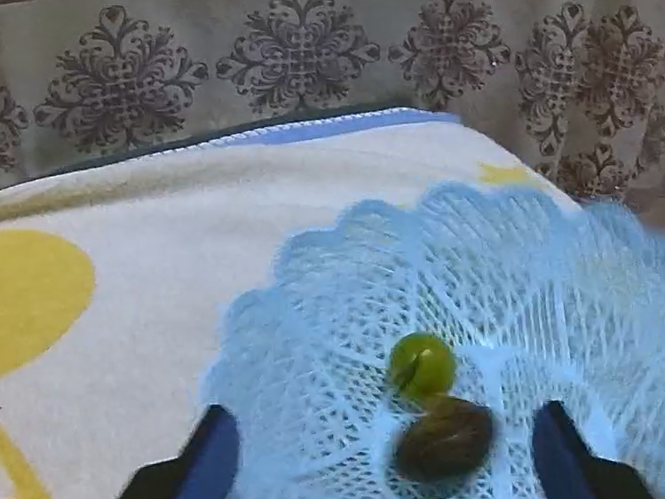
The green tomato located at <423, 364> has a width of 2.9 centimetres.
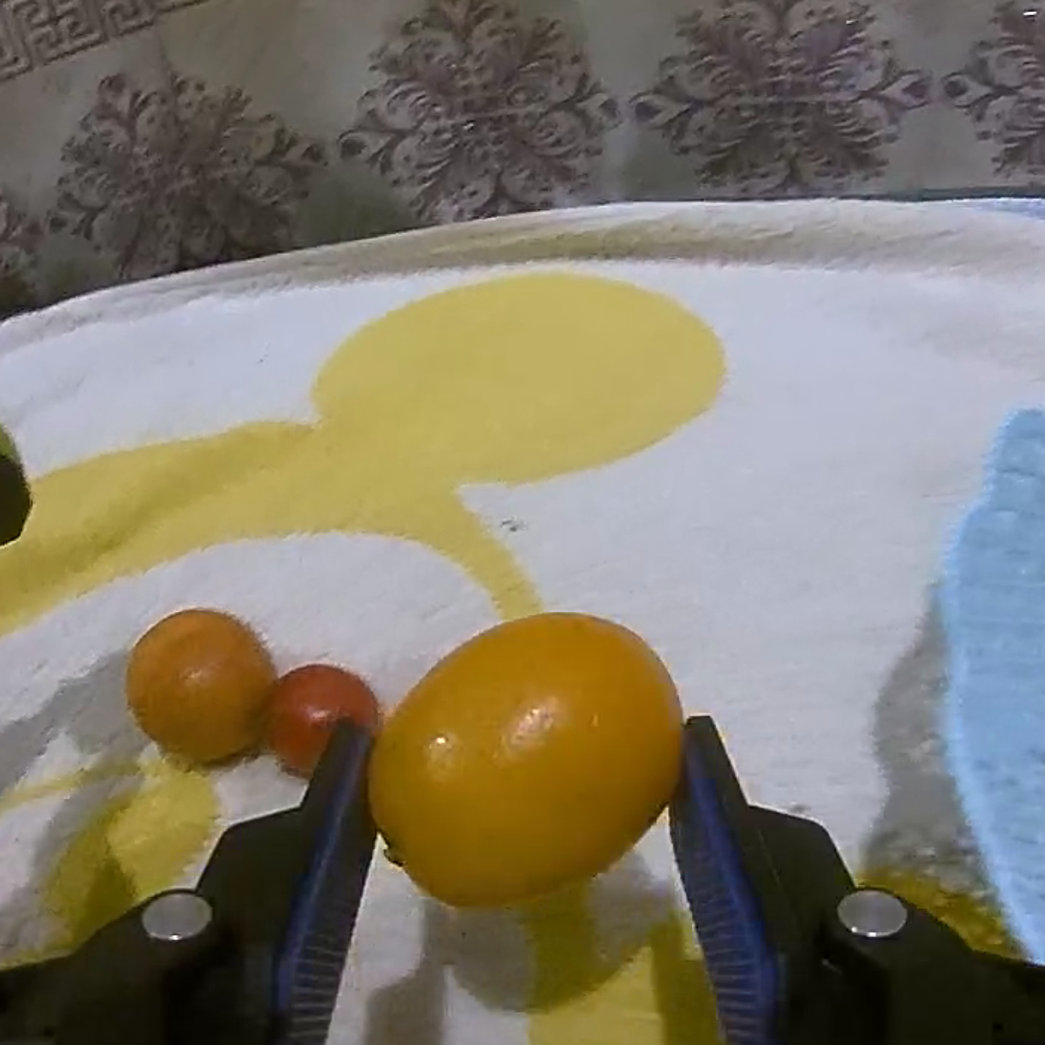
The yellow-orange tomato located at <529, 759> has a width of 4.0 centimetres.
